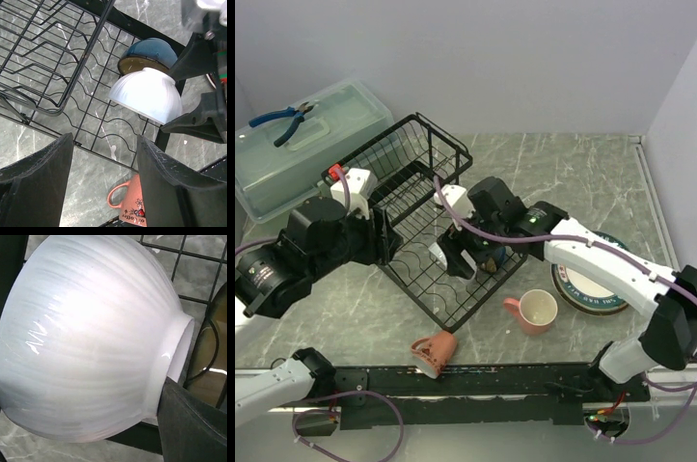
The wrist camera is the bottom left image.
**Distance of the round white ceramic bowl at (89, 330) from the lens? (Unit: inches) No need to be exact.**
about 5 inches

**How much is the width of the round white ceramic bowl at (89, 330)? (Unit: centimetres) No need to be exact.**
about 8 centimetres

